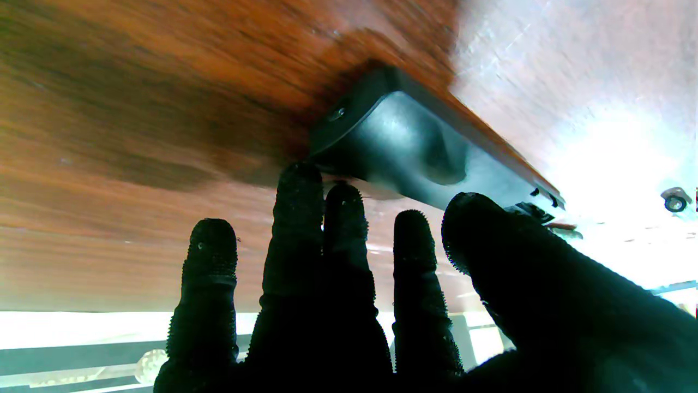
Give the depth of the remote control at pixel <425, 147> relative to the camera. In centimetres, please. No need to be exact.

9

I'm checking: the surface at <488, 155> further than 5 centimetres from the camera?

yes

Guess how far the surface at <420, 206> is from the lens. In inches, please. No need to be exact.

6

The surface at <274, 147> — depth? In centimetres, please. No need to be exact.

11

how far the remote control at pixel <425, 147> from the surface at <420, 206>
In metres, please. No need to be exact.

0.07

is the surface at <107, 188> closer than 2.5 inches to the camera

no

